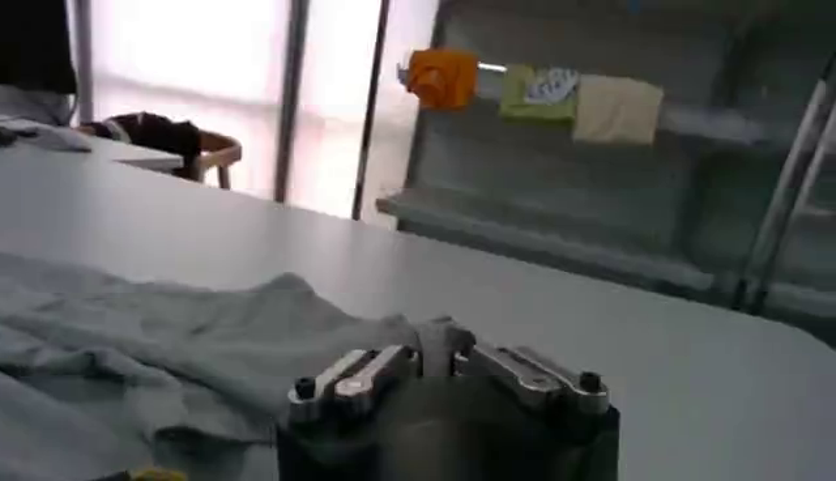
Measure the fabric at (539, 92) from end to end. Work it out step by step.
Actual span ≈ 17.9 cm
Edges: (502, 90), (575, 94)
Span in the image = √((575 − 502)² + (94 − 90)²) = 73 px
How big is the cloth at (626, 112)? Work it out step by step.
Actual span ≈ 18.6 cm
Edges: (578, 106), (657, 116)
Span in the image = √((657 − 578)² + (116 − 106)²) = 80 px
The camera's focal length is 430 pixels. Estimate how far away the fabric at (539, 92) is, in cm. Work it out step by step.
Distance from the camera = focal length × actual span / span in the image = 430 × 17.9 / 73 = 105.4 cm
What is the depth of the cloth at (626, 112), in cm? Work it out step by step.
Distance from the camera = focal length × actual span / span in the image = 430 × 18.6 / 80 = 100.0 cm
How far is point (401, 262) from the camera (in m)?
0.547
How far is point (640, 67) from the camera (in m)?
1.357
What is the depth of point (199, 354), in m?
0.271
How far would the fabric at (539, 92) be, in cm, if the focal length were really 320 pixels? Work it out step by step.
Distance from the camera = focal length × actual span / span in the image = 320 × 17.9 / 73 = 78.5 cm
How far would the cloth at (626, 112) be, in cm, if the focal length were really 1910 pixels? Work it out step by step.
Distance from the camera = focal length × actual span / span in the image = 1910 × 18.6 / 80 = 444.1 cm
